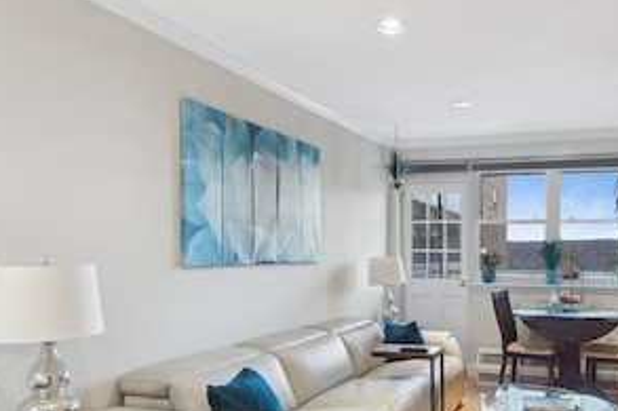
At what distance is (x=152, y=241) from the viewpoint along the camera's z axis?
3245mm

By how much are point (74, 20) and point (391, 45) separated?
1.58 m

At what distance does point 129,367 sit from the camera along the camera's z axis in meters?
3.02

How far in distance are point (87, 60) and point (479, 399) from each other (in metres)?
2.76

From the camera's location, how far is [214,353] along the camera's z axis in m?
3.43

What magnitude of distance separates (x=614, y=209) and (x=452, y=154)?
176cm

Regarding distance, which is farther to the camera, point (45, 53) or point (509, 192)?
point (509, 192)

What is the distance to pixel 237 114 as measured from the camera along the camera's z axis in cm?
397

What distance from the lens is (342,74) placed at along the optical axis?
13.7 ft

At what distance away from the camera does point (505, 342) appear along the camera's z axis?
4.99 m

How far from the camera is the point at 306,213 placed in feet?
15.2

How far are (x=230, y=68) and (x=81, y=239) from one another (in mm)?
1535

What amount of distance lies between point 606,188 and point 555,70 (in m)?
2.37

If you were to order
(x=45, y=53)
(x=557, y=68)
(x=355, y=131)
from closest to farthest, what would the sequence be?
(x=45, y=53) < (x=557, y=68) < (x=355, y=131)

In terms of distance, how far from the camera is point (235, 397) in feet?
8.56

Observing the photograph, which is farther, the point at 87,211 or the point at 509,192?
the point at 509,192

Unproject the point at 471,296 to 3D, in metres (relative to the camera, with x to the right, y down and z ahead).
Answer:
(1.74, 0.96, 6.06)

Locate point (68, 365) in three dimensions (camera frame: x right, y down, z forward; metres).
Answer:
(-1.00, 0.71, 2.73)

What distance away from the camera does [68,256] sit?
9.13ft

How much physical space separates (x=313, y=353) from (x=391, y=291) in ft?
7.22

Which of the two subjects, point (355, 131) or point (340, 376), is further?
point (355, 131)

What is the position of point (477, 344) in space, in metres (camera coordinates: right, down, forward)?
(1.79, 1.47, 5.95)

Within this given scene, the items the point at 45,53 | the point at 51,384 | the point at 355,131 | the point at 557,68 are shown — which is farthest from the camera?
the point at 355,131
